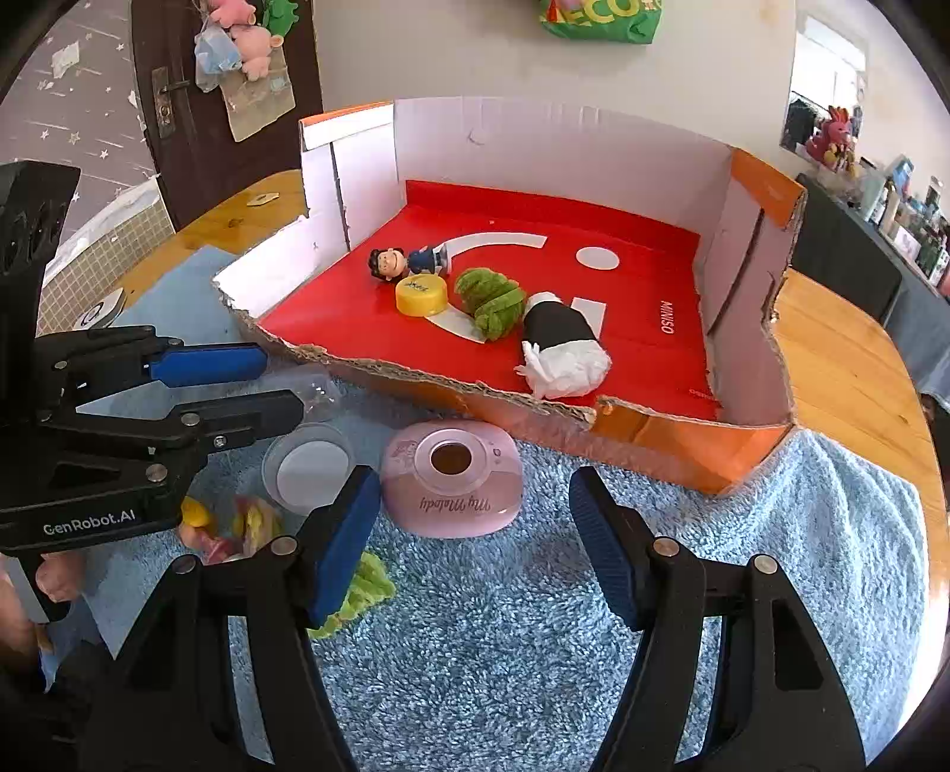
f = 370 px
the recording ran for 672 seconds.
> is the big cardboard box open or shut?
the cardboard box is open at the top.
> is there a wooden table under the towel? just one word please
yes
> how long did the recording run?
it ran for 672 seconds.
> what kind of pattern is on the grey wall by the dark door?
it has little white stars and streaks on it.
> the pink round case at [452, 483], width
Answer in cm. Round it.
4
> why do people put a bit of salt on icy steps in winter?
salt lowers the freezing point of water, so it helps the ice melt.
